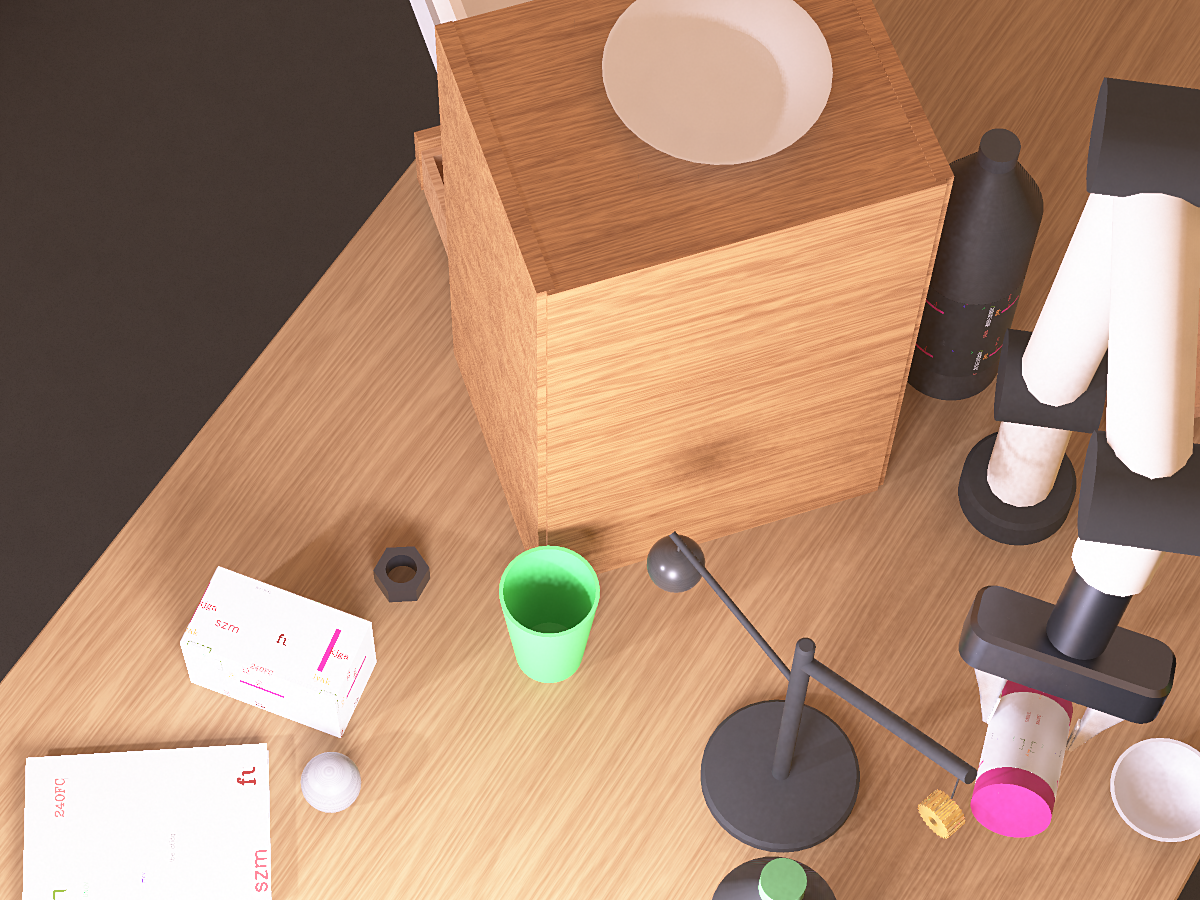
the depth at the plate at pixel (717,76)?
Around 193 centimetres.
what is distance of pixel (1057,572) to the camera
It's roughly 227 centimetres from the lens.
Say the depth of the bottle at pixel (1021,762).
It's 191 centimetres away.
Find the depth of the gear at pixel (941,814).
It's 191 centimetres away.
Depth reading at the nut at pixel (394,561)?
225 centimetres or so.
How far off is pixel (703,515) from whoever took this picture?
The camera is 223 centimetres from pixel (703,515).
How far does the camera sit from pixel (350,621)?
Around 215 centimetres.
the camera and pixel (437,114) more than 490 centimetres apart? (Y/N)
N.
